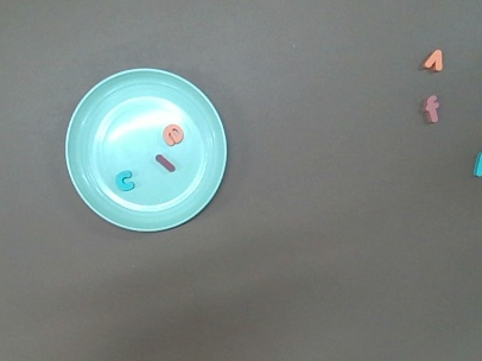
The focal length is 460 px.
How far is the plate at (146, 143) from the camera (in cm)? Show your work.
Physical size ≈ 19.7 cm
Edges: (146, 69), (146, 230)
Size in pixels = 230 − 69 = 161 px
Distance from the camera = focal length × physical size ÷ size in pixels = 460 × 19.7 ÷ 161 = 56.3 cm
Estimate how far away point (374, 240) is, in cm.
61.4
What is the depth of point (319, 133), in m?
0.591
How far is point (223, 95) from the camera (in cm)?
58.1
